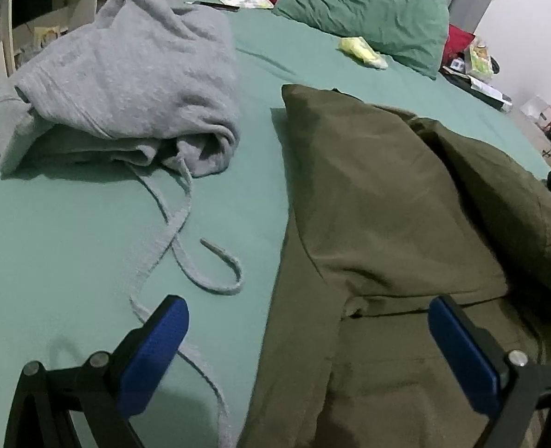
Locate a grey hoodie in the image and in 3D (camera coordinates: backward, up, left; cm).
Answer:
(124, 83), at (-18.9, 11.1, 12.7)

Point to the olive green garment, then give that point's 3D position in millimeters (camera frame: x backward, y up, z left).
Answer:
(380, 246), at (-220, -19, -85)

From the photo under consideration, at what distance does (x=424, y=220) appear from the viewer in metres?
0.23

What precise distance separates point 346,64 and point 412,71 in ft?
1.10

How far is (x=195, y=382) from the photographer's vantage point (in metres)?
0.16

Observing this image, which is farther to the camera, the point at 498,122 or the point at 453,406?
the point at 498,122

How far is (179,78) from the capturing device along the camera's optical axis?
21.1cm

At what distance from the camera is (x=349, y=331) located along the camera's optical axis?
0.19m

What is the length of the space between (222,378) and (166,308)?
3.74 inches

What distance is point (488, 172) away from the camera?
0.720ft

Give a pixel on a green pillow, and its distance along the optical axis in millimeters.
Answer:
(366, 14), 732 millimeters

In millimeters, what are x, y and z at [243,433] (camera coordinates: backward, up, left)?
(-139, -128, 23)

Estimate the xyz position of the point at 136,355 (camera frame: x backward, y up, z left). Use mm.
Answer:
(-71, -39, 42)

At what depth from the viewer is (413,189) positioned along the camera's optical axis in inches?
9.24

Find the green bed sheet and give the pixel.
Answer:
[55,246]

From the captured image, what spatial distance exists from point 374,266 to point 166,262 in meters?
0.16

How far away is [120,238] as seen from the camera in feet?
0.66

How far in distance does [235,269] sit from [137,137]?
0.13 m

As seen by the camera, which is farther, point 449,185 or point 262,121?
point 262,121

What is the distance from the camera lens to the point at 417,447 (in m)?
0.13

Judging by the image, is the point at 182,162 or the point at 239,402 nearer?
the point at 239,402
